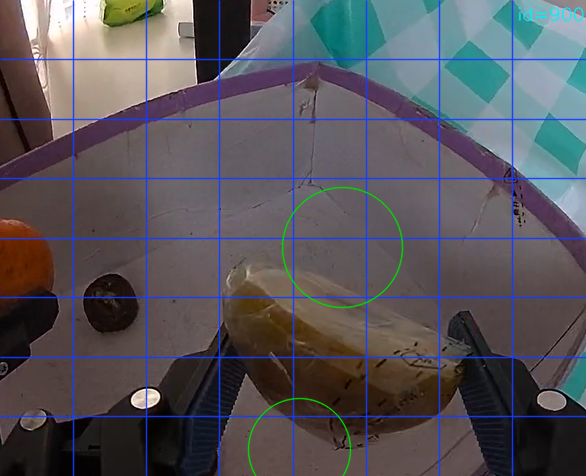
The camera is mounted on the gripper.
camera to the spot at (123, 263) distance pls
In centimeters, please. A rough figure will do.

30

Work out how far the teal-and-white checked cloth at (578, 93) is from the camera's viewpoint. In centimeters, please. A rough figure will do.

34

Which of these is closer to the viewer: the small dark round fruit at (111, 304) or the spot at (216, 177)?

small dark round fruit at (111, 304)

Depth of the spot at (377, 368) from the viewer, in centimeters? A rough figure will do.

8

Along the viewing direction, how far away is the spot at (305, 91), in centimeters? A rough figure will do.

29

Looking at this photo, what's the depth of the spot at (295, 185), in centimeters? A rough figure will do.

35

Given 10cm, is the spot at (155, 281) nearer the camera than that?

no

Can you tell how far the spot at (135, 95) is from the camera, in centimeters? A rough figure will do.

46

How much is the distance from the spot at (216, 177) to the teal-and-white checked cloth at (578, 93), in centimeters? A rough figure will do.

39

